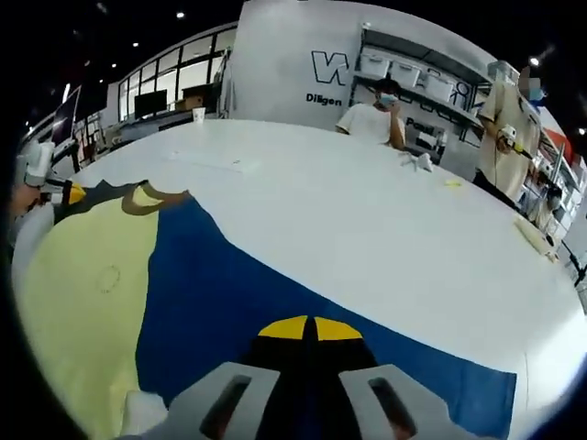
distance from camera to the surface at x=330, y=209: 12.1 inches
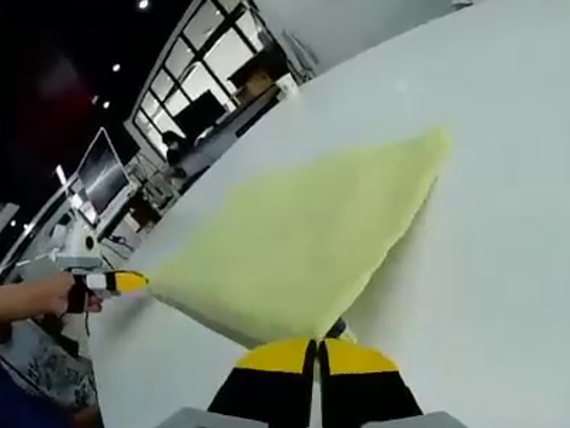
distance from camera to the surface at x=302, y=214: 10.8 inches
